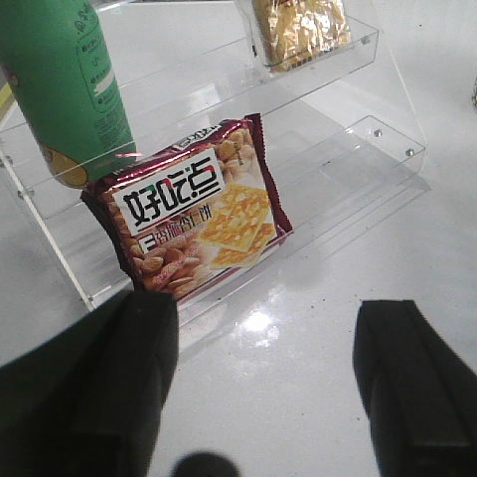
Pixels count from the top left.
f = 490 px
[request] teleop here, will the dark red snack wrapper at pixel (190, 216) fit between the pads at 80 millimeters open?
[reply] No.
